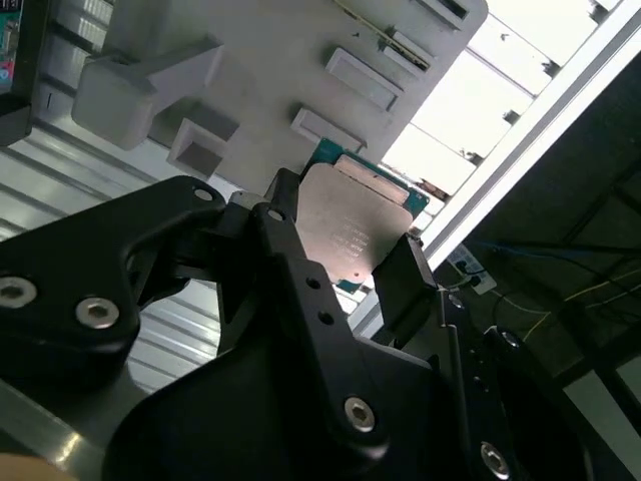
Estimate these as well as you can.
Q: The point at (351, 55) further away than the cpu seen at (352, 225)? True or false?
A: true
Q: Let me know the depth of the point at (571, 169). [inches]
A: 45 inches
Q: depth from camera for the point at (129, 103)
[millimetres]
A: 164 millimetres
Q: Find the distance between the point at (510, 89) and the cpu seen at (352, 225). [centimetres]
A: 22 centimetres
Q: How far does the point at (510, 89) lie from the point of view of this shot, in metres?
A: 0.29 metres
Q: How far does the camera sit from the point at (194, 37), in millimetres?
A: 276 millimetres
